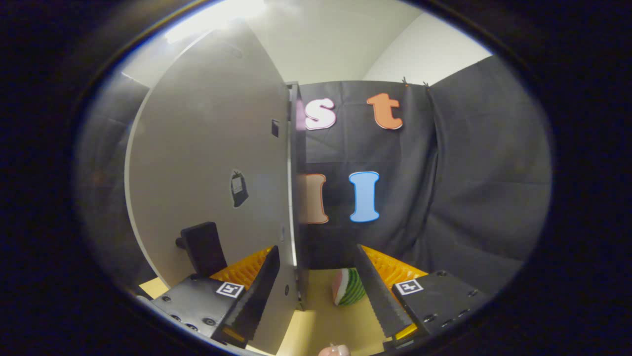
The surface at (291, 75) and the surface at (359, 292): which one is nearer to the camera?
The nearer one is the surface at (359, 292).
distance camera the surface at (338, 181)
[mm]
It's 791 millimeters away.
In three-dimensional space, how far apart are the surface at (291, 75) and the surface at (432, 178) (mm)?
roughly 1990 millimeters
Can you see whether the surface at (340, 239) or the surface at (373, 72) is farther from the camera?
The more distant is the surface at (373, 72).
camera to the surface at (432, 178) distance pls
[mm]
656 millimeters.
The surface at (359, 292) from the surface at (340, 239), distance (mm)?
362 millimeters
